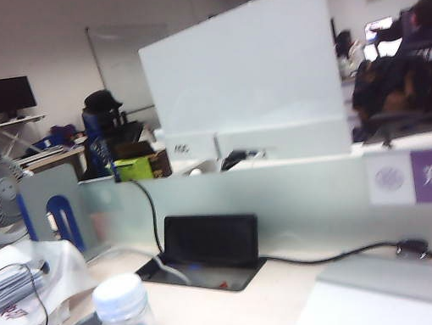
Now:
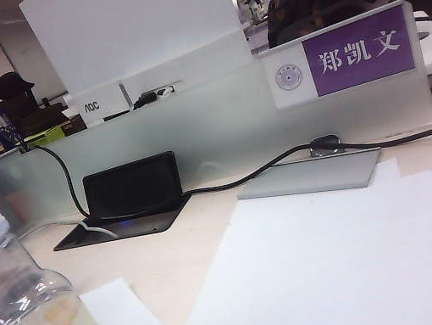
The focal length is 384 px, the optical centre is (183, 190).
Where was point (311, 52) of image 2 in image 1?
[417, 163]
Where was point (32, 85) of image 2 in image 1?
[120, 105]
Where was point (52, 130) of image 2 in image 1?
[140, 160]
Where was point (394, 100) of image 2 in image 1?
out of view
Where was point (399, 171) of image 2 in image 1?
out of view
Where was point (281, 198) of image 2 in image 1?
[361, 292]
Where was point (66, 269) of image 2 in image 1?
hidden
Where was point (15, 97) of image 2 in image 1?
[103, 111]
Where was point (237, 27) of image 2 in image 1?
[342, 114]
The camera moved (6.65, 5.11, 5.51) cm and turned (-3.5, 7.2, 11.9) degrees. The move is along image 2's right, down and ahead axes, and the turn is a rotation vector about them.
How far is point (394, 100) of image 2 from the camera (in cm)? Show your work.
Same point in image 1: out of view, so can't triangulate
Estimated depth ≈ 51.6 cm
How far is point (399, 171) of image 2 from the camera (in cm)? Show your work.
Same point in image 1: out of view, so can't triangulate
Estimated depth ≈ 45.3 cm
